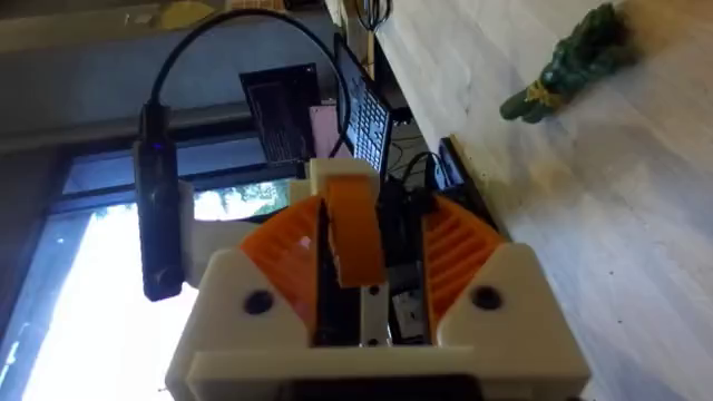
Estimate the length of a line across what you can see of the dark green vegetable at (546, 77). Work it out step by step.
Physical span ≈ 9.4 cm
Edge pixels: (499, 108), (625, 27)
Span in pixels = √((625 - 499)² + (108 - 27)²) = 150 px
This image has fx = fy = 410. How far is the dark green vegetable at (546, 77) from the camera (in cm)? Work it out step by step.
Distance from the camera = focal length × physical span / span in pixels = 410 × 9.4 / 150 = 25.7 cm
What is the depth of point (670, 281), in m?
0.22
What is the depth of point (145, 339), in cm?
318.4
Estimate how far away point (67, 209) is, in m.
3.78
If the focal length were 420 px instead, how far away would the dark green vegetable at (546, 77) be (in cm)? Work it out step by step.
Distance from the camera = focal length × physical span / span in pixels = 420 × 9.4 / 150 = 26.3 cm
